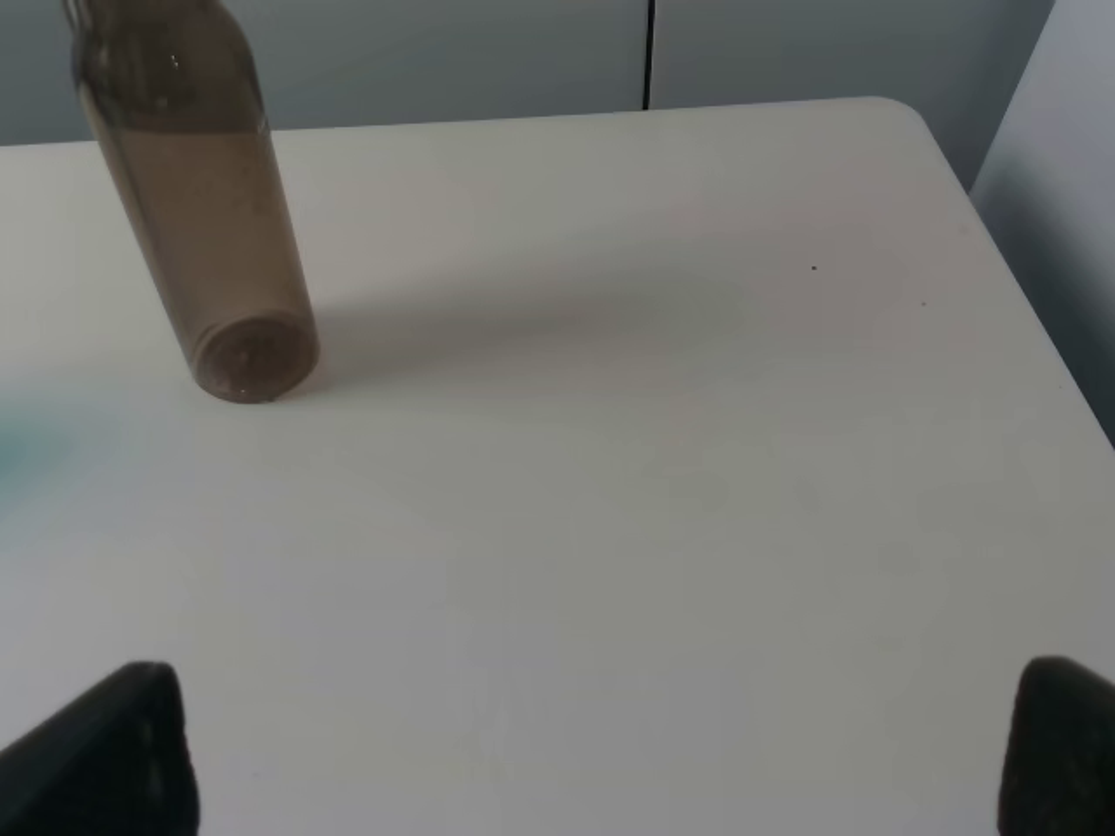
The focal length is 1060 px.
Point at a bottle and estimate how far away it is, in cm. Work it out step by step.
Location: (164, 68)
Edge pixels: (126, 210), (277, 175)
Size in pixels = √((277 - 126)² + (210 - 175)²) = 155 px
True size ≈ 5.8 cm
Distance from the camera = focal length · true size / size in pixels = 1060 · 5.8 / 155 = 39.7 cm
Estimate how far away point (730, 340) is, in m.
0.52
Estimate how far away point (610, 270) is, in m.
0.55
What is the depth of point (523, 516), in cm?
44.2
